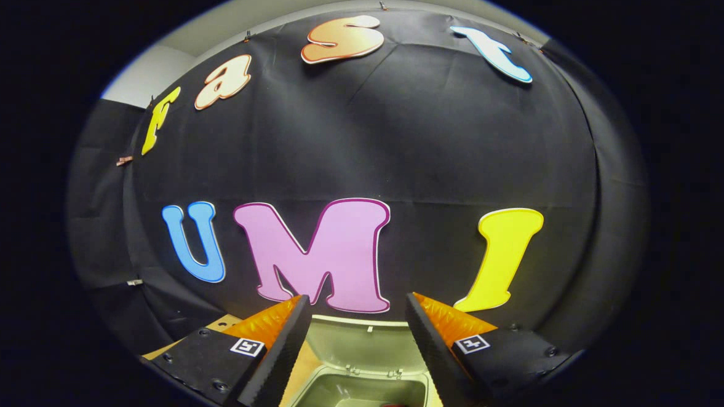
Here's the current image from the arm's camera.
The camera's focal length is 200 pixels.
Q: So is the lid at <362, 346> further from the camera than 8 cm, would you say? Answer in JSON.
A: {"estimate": true}
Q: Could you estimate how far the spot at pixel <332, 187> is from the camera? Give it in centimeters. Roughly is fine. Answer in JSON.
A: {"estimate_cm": 34}
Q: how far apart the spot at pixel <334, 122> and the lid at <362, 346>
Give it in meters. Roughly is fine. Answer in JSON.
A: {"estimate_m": 0.40}
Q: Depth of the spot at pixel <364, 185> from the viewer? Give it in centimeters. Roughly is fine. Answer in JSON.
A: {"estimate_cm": 33}
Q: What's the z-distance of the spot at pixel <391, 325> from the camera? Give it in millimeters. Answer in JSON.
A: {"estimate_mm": 167}
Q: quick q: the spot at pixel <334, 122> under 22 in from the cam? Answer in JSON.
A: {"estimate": true}
